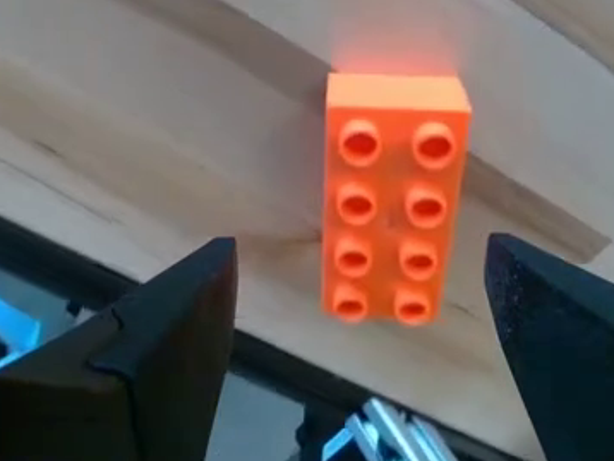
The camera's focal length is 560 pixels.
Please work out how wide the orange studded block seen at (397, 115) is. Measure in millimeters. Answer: ~31 mm.
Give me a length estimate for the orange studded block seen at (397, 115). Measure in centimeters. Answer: ~6.2 cm.
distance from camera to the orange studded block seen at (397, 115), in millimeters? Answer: ~120 mm.
